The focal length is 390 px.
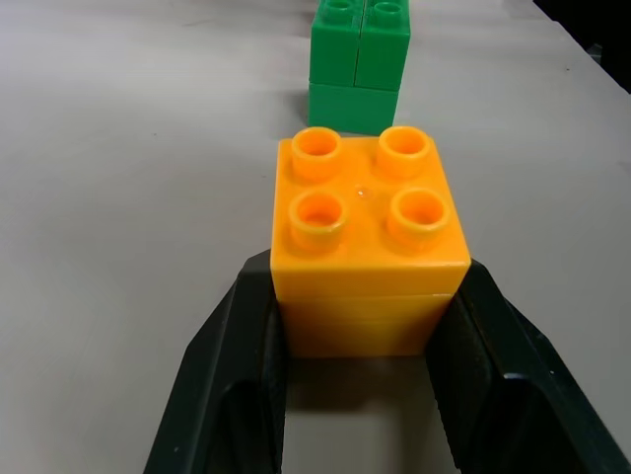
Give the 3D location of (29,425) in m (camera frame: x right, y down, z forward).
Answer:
(-0.055, 0.036, 0.074)

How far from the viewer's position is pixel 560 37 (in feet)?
0.692

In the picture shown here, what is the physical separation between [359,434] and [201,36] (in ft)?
0.617

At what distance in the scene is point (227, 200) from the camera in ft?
0.381

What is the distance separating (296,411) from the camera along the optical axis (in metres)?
0.075

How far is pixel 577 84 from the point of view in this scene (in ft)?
0.581

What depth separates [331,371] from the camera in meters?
0.079

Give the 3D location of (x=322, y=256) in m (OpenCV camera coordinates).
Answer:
(0.001, 0.003, 0.064)

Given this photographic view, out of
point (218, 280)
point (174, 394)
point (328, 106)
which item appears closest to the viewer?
point (174, 394)

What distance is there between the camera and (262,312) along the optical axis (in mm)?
66

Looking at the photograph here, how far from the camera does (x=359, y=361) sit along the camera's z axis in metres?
0.082

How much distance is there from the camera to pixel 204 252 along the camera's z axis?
0.101m

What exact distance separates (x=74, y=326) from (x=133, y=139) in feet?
0.235

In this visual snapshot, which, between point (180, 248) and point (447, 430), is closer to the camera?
point (447, 430)

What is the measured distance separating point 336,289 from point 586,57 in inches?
8.31

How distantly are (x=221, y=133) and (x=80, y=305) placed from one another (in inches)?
2.94

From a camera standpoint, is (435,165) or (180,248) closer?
(435,165)

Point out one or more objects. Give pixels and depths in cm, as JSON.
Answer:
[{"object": "green cube", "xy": [361, 58], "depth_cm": 12.3}, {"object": "orange-yellow cube", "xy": [369, 238], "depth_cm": 6.6}]
